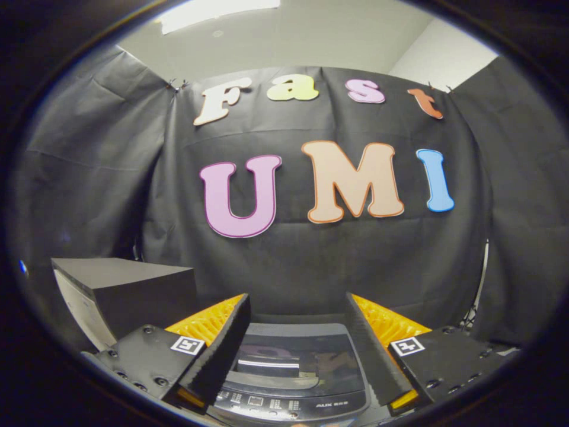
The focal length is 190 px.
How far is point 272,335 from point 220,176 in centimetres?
59.4

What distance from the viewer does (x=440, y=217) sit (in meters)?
0.533

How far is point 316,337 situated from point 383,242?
0.379 meters

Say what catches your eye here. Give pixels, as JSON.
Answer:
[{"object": "washing machine", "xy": [293, 379]}, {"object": "dark box", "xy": [127, 291]}]

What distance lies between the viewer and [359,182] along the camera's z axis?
55.7 cm

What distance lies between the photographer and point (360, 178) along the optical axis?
0.558m

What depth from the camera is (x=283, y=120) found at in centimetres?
64.0

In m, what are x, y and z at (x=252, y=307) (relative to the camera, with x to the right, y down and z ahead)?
(-0.121, 0.371, 0.595)

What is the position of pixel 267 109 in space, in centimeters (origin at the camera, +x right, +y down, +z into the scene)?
(-7.8, -47.2, 66.3)

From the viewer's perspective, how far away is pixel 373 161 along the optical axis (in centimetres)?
56.4

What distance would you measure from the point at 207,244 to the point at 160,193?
0.325m

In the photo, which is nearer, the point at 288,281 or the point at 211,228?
the point at 288,281

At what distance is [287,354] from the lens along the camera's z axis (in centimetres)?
31.8

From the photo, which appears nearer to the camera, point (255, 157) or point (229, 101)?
point (255, 157)

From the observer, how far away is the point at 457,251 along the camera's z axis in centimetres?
50.5

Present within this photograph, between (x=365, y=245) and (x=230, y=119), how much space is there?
0.737 meters

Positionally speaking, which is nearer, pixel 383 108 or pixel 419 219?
pixel 419 219

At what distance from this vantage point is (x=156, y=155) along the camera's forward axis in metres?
0.687
